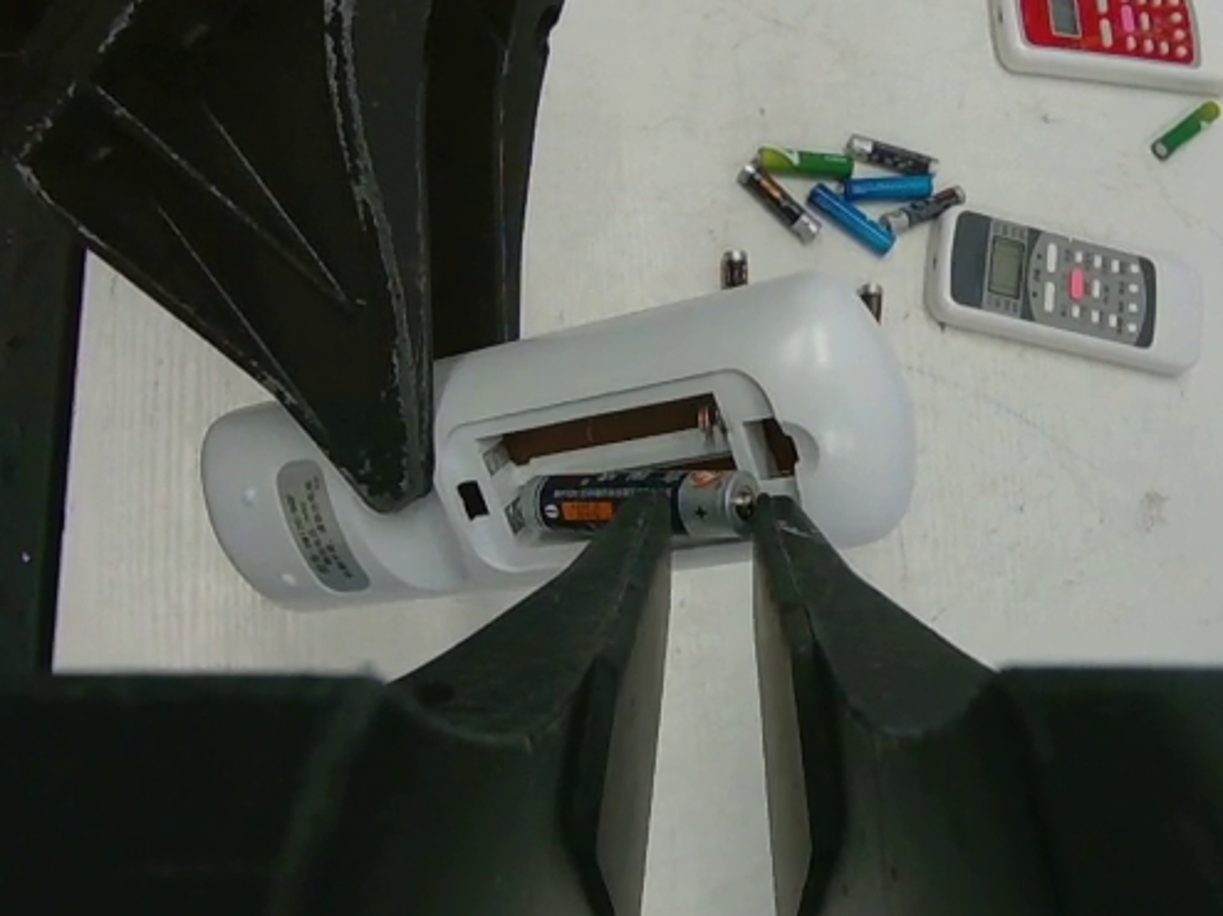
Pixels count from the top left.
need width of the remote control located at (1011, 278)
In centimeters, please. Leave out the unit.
5.2
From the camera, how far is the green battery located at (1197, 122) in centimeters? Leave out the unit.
48.5
